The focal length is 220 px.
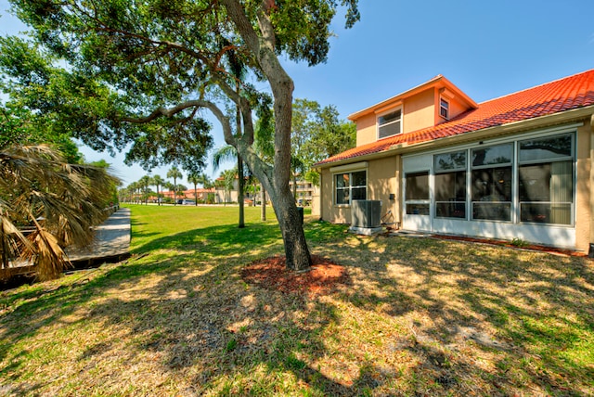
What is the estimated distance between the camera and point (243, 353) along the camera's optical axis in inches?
96.1

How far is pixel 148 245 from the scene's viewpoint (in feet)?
27.3

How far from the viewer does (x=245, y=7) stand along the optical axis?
686 centimetres

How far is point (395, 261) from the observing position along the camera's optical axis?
17.1 feet

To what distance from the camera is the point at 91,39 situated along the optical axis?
6.41 m

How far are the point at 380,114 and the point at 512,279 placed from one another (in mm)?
9380

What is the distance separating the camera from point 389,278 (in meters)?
4.23

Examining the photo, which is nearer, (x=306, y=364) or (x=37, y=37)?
(x=306, y=364)

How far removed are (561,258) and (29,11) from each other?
14172 mm

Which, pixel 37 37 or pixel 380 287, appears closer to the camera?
pixel 380 287

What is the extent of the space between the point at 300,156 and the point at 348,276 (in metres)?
18.2

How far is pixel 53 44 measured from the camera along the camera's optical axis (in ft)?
21.1

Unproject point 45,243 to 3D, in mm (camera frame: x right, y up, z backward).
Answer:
(-3698, -661, -3205)

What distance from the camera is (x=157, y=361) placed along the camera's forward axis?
2.37 metres

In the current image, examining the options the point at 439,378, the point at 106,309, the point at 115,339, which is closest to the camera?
the point at 439,378

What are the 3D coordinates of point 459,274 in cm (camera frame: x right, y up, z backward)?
(328, -152, -440)

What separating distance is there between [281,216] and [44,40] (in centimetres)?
875

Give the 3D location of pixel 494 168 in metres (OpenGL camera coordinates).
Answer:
(5.93, 0.91, -6.56)

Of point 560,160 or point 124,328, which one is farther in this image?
point 560,160

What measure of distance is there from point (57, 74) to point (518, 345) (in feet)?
41.3

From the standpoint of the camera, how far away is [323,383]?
6.68 ft

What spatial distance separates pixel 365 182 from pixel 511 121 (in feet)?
17.4

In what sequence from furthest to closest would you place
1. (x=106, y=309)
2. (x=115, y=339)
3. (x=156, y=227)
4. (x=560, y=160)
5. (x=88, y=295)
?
(x=156, y=227), (x=560, y=160), (x=88, y=295), (x=106, y=309), (x=115, y=339)
